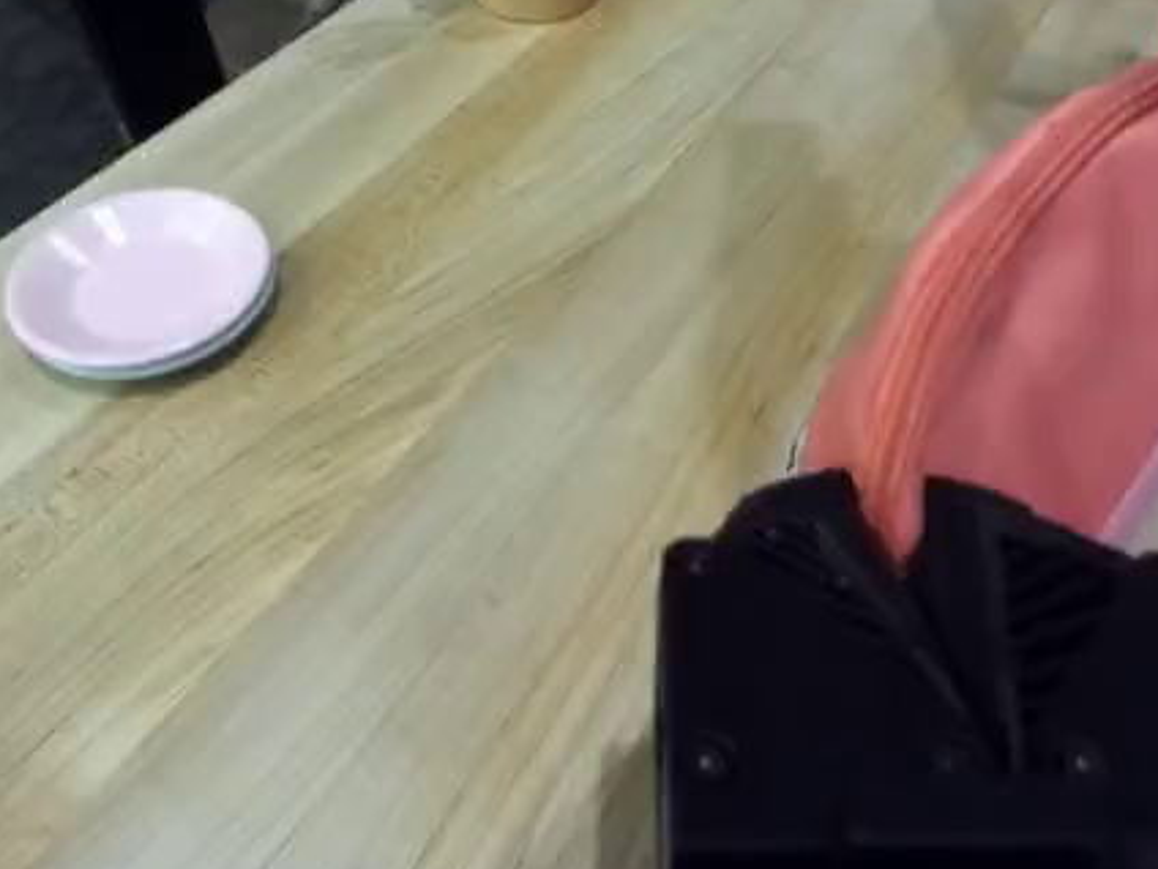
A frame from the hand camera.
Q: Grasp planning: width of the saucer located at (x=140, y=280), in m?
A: 0.082 meters.
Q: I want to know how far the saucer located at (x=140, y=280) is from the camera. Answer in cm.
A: 32.5 centimeters.
